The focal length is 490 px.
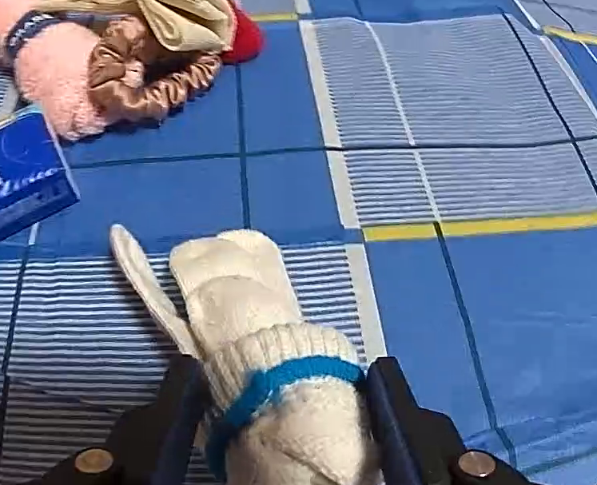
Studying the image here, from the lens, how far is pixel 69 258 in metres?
0.187

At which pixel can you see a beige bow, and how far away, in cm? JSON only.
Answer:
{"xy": [165, 0], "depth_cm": 20.6}

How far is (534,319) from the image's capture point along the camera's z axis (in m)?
0.183

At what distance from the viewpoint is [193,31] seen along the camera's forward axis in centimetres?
21.5

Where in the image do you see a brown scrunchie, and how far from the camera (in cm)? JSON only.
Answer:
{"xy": [141, 72], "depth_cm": 21.8}

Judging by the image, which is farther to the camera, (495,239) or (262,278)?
(495,239)

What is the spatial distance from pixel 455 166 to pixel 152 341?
0.157 m

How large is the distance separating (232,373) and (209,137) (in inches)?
5.42

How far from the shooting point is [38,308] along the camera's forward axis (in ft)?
0.570

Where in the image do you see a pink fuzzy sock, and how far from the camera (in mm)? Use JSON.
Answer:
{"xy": [45, 56], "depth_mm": 205}

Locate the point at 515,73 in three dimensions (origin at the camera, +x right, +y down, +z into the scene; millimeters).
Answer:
(132, -102, 265)

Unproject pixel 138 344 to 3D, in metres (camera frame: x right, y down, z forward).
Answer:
(-0.058, 0.037, 0.171)

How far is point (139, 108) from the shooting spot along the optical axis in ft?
0.702

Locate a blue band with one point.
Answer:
(298, 371)

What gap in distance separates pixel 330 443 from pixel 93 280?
0.123 metres

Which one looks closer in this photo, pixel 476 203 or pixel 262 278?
pixel 262 278

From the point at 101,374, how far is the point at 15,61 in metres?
0.166

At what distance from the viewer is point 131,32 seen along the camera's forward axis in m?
0.208

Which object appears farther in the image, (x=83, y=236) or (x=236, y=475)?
(x=83, y=236)

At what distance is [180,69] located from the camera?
0.759 ft

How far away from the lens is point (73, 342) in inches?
6.62
